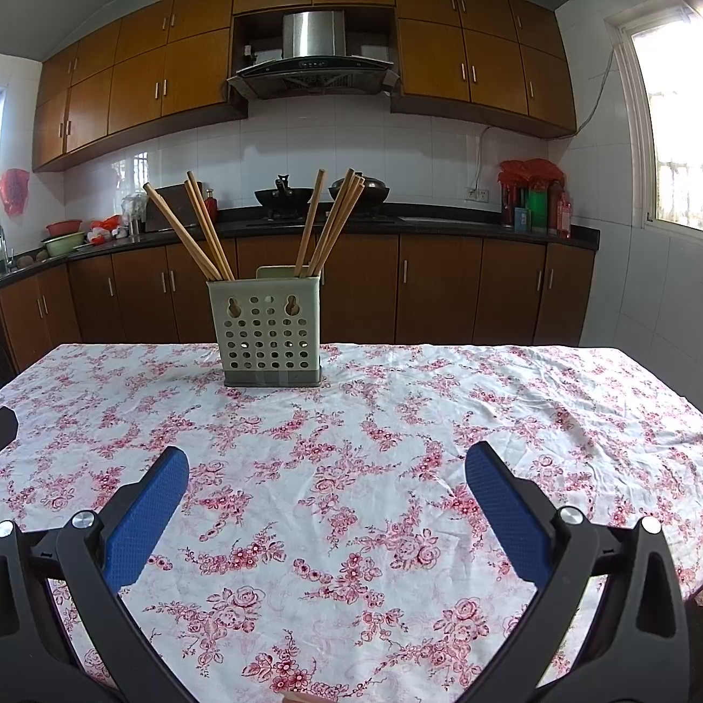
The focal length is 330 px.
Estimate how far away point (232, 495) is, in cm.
25.9
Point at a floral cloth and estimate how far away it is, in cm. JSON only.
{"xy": [329, 557], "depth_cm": 20.6}
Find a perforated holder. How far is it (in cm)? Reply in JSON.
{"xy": [266, 318], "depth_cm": 38.7}
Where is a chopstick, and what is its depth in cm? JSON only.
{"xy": [203, 262], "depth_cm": 34.6}
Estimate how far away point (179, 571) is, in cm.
18.5
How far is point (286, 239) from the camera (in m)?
1.458
